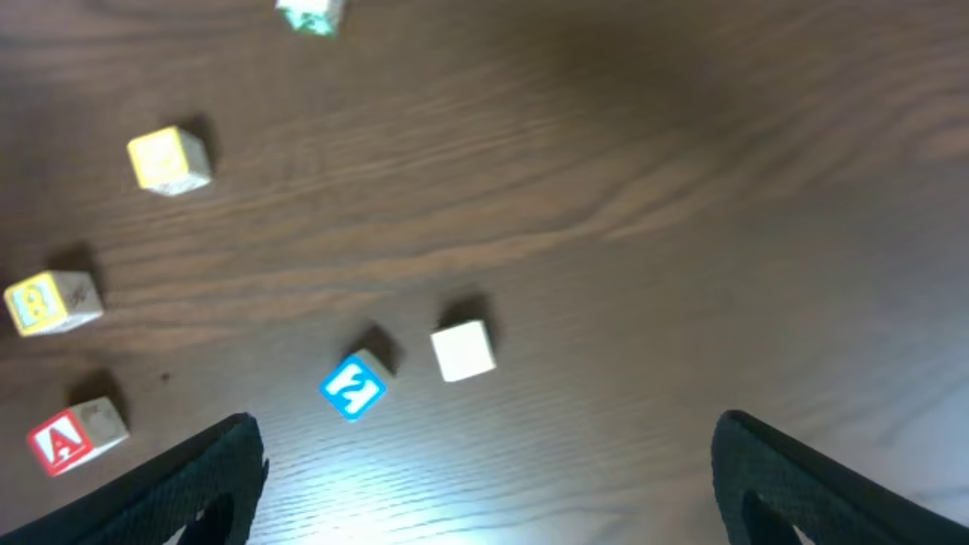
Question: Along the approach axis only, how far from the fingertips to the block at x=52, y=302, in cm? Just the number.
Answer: 18.2

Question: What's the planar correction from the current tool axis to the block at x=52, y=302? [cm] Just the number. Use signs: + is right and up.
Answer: -25.5, -6.6

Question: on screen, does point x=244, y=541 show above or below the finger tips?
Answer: below

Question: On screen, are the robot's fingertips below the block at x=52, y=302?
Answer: yes

